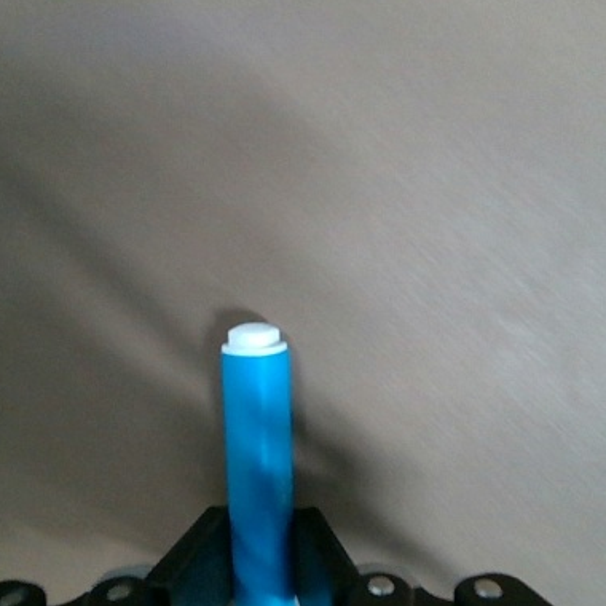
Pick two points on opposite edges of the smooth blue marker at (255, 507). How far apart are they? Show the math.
True size ≈ 1.5 cm
Edges: (228, 509), (292, 506)
Size in the image = √((292 - 228)² + (509 - 506)²) = 64 px
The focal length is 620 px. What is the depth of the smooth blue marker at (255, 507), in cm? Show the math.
Distance from the camera = focal length × true size / size in the image = 620 × 1.5 / 64 = 14.5 cm
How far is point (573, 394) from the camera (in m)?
0.149
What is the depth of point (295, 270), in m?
0.143
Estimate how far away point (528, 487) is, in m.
0.152
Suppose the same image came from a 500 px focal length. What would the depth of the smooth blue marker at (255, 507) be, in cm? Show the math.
Distance from the camera = focal length × true size / size in the image = 500 × 1.5 / 64 = 11.7 cm
